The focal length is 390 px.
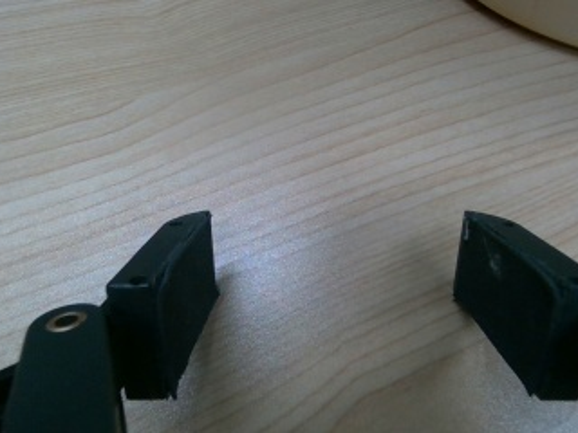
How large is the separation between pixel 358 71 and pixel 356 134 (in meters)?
0.04

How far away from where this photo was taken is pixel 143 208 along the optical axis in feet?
0.45

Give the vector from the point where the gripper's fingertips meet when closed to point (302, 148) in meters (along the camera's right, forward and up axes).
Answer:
(-0.007, 0.036, 0.033)

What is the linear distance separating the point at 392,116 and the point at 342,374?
0.10 meters

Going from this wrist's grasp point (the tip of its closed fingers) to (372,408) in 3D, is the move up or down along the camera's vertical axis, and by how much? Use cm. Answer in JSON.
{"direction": "down", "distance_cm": 4.6}

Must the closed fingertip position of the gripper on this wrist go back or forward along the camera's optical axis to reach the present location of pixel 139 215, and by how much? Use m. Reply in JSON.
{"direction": "forward", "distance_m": 0.023}

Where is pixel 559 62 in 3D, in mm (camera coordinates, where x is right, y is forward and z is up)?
(123, 174, 70)

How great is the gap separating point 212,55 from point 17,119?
0.08m

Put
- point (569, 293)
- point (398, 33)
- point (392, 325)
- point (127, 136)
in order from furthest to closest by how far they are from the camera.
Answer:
point (398, 33)
point (127, 136)
point (392, 325)
point (569, 293)

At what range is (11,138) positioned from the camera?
154 mm

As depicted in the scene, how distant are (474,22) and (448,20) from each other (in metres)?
0.01

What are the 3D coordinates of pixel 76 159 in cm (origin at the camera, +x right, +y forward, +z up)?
(-8.0, 14.9, 2.1)

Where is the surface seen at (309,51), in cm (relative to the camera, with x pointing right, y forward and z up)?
(0.9, 17.8, 7.5)

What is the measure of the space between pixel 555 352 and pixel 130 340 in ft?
0.25

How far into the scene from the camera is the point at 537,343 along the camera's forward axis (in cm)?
6.9

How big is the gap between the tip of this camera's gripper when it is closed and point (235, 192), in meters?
0.04

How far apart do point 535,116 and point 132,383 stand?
0.560ft

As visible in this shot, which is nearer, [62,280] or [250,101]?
[62,280]

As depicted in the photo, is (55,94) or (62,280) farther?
(55,94)

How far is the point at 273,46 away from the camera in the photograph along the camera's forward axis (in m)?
0.18

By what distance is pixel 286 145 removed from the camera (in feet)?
0.50

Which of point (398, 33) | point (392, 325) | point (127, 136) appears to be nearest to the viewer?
point (392, 325)

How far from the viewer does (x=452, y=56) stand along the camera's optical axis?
17.6 centimetres

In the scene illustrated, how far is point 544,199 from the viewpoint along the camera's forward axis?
0.14 metres

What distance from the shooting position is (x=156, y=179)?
0.14 m

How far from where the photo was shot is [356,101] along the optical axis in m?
0.16
